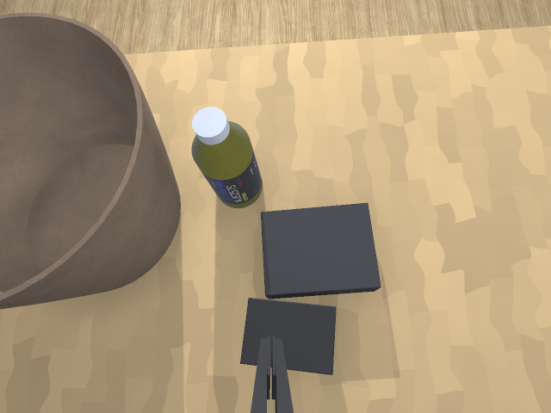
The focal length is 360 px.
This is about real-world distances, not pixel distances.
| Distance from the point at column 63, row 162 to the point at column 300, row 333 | 0.383 m |
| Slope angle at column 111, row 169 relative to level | 0° |
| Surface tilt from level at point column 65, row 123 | 79° |
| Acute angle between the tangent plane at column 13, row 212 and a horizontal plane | 78° |
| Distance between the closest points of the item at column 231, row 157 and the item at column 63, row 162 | 0.025 m |
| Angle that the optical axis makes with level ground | 71° |
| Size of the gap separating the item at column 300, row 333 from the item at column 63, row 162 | 0.109 m |
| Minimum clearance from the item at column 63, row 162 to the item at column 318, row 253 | 0.093 m |
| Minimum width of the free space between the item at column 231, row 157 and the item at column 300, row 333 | 0.119 m |
